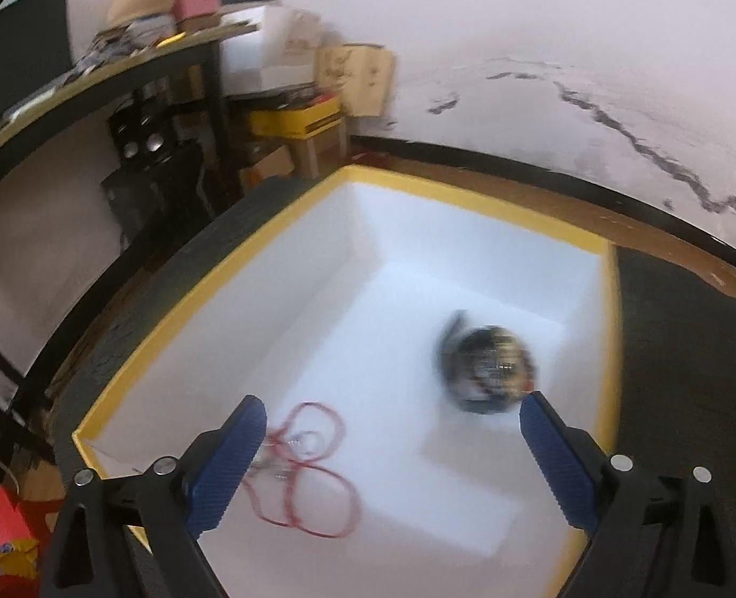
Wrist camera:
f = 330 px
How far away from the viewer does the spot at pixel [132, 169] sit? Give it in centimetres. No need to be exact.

74 cm

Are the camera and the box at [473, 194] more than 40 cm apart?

No

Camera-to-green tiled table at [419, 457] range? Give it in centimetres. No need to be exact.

Not visible

